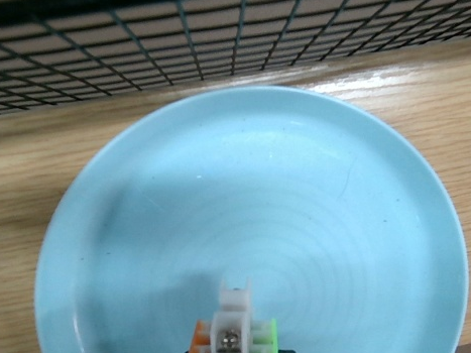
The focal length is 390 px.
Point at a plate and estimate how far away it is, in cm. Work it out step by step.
Location: (279, 187)
Edges: (40, 254), (465, 251)
Apparent span = sqrt((465 - 40)**2 + (254 - 251)**2) = 425 px
Real span ~ 18.3 cm
Distance from the camera = focal length * real span / apparent span = 390 * 18.3 / 425 = 16.8 cm
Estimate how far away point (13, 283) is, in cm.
17.1
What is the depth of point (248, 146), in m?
0.168
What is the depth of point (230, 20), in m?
0.095
